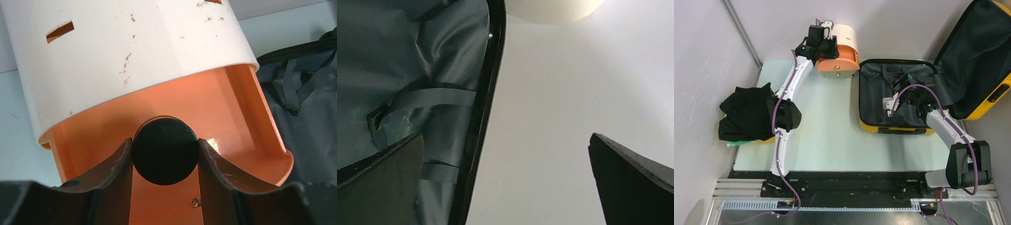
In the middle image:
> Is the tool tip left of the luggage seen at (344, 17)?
no
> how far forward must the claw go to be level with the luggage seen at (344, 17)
15.1 cm
